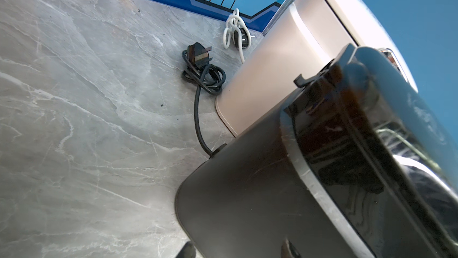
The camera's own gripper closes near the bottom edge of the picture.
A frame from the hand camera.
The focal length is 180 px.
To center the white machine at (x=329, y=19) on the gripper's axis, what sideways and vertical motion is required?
Right 0.099 metres, up 0.115 metres.
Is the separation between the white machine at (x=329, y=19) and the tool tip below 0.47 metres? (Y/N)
Y.
